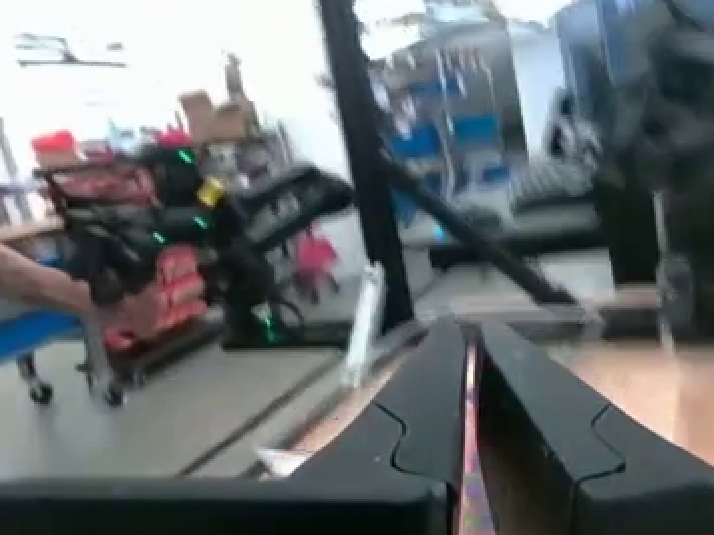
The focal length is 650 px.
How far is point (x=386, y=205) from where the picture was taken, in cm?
72.0 centimetres
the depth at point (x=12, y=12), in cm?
382.5 centimetres
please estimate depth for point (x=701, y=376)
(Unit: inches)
21.8 inches
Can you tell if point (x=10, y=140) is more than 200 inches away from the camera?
no
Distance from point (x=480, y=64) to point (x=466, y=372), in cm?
402.7 centimetres
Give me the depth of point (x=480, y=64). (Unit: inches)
151.3 inches
